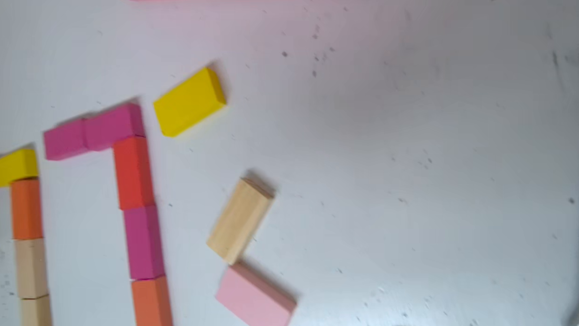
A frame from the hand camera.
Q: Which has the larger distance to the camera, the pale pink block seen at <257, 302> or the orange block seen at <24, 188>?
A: orange block
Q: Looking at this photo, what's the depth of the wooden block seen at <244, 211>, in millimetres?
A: 243
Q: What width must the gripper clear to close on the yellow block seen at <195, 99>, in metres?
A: 0.034
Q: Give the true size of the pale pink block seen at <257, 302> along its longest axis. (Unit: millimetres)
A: 60
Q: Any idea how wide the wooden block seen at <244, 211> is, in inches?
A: 1.2
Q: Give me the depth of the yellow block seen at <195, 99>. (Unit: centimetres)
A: 25.7
